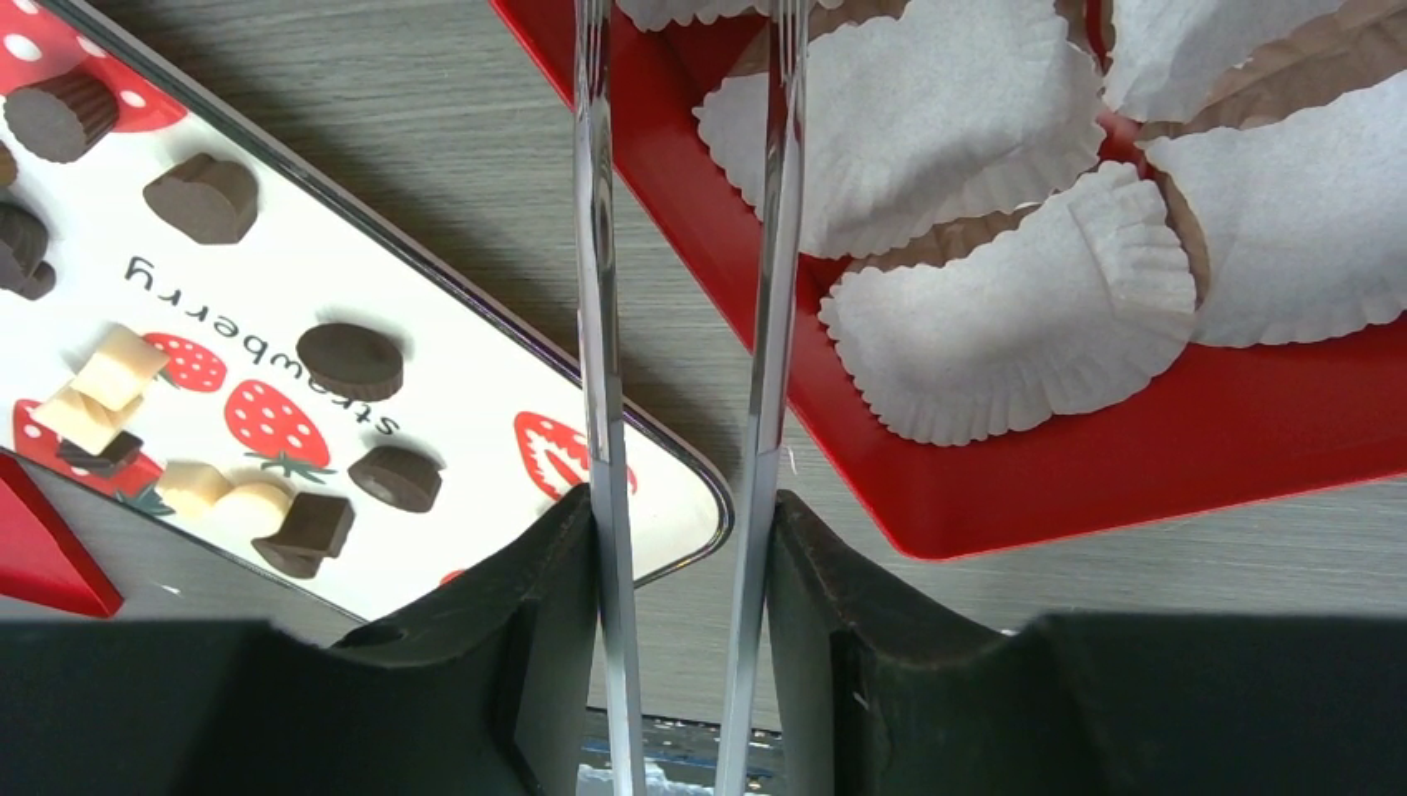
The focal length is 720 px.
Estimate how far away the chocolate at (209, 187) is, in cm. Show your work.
Physical size ≈ 2.6 cm
Opposite edges: (182, 231), (228, 160)
Size in the image = √((228 − 182)² + (231 − 160)²) = 85 px
Depth = focal length × physical size ÷ size in the image = 720 × 2.6 ÷ 85 = 22.0 cm
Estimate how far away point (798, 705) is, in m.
0.094
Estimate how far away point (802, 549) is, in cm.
10.3
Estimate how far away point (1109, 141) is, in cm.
16.7
